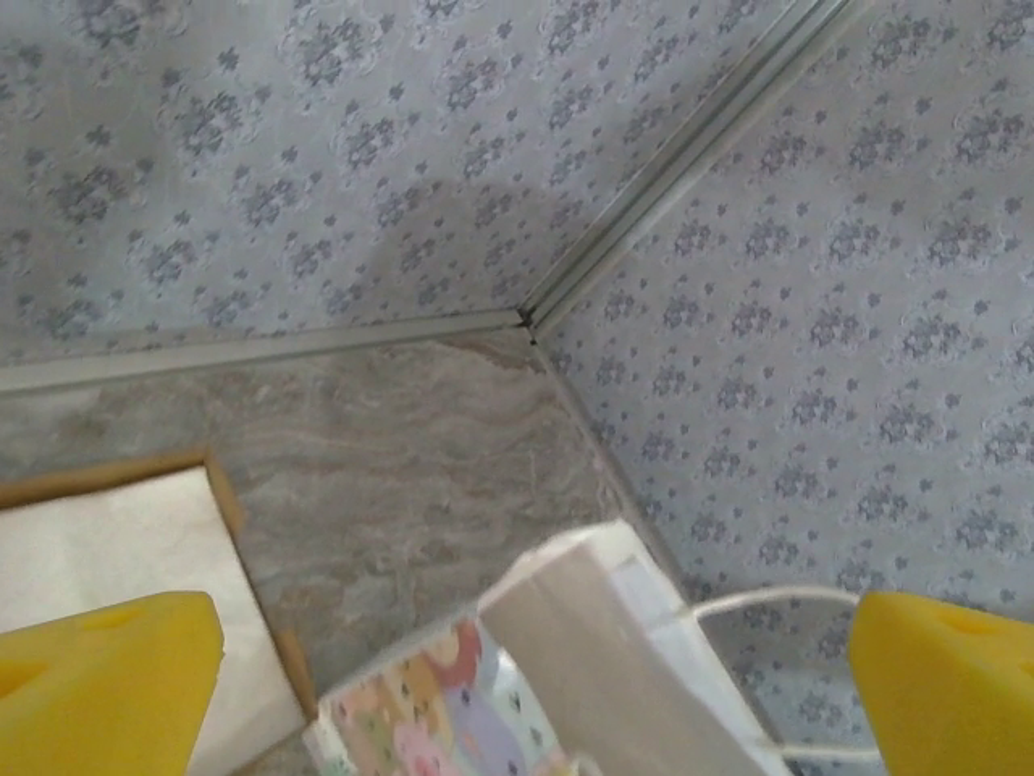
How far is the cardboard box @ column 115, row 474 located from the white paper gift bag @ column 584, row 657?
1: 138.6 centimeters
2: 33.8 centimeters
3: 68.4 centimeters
2
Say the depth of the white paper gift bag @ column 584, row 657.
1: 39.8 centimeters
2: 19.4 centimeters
1
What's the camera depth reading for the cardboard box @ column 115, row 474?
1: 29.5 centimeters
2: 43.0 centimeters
2
